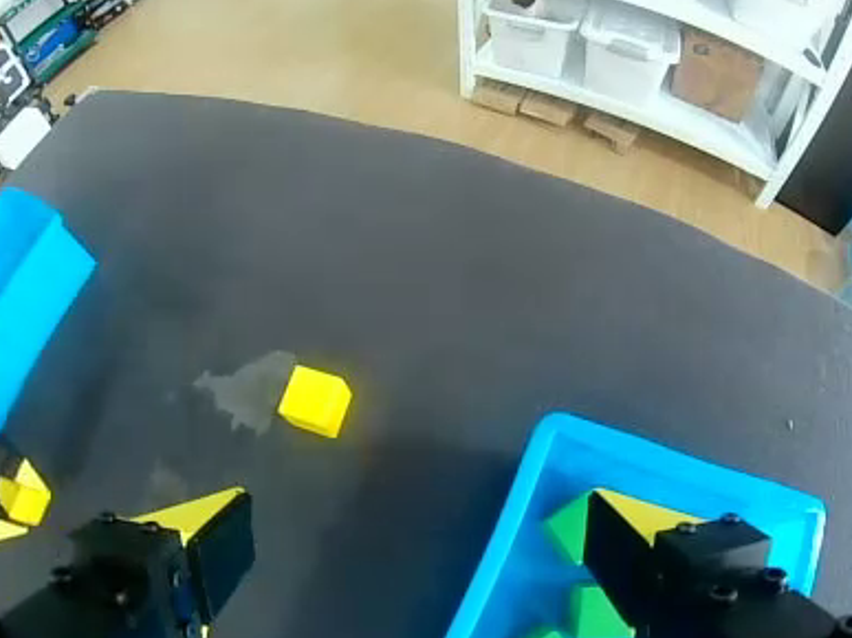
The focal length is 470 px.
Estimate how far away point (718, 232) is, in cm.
116.9
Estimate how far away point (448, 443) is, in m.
0.267
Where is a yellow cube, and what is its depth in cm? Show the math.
Location: (315, 403)
Endpoints: (284, 390), (344, 410)
Apparent size = √((344 − 284)² + (410 − 390)²) = 63 px
Physical size ≈ 3.7 cm
Distance = focal length × physical size / apparent size = 470 × 3.7 / 63 = 27.6 cm
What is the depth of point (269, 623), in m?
0.222
